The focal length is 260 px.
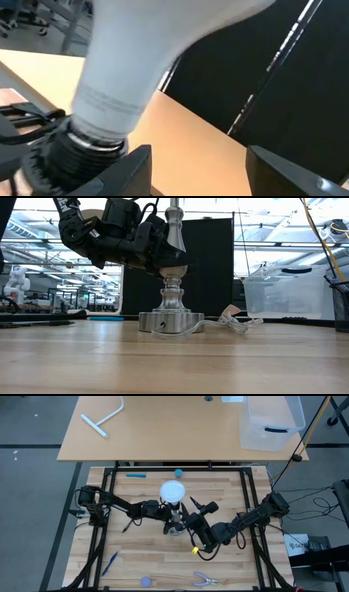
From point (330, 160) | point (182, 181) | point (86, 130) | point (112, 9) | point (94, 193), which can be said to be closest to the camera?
point (94, 193)

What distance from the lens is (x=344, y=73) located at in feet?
3.527

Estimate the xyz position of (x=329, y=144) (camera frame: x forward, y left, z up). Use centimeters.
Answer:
(110.9, -68.6, -20.8)

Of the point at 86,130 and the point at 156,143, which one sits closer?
the point at 86,130

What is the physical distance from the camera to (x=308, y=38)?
1130mm

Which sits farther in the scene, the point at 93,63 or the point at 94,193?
the point at 93,63

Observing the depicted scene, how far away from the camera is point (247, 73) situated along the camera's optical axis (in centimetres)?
125.0

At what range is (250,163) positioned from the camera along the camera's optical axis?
0.320ft

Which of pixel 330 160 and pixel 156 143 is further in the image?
pixel 330 160

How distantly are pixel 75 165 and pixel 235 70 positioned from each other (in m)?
1.234

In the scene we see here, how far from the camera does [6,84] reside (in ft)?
7.373

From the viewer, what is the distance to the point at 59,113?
70.8 cm

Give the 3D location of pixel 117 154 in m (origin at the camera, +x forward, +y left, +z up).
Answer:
(0.113, 0.026, -0.025)

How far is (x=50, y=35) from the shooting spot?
401.9cm

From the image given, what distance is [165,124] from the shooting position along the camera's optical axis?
41.09 inches

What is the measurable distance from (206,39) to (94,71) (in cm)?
133.5

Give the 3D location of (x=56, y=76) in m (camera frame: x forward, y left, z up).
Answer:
(0.948, 0.437, 0.079)

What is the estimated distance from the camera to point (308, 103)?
1.136m

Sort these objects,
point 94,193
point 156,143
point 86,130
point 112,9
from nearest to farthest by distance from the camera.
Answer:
point 94,193 < point 112,9 < point 86,130 < point 156,143

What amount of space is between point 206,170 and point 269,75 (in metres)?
0.607

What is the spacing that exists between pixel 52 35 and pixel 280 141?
394.2 cm

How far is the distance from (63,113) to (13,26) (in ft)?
11.218

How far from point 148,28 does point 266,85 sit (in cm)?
121.0
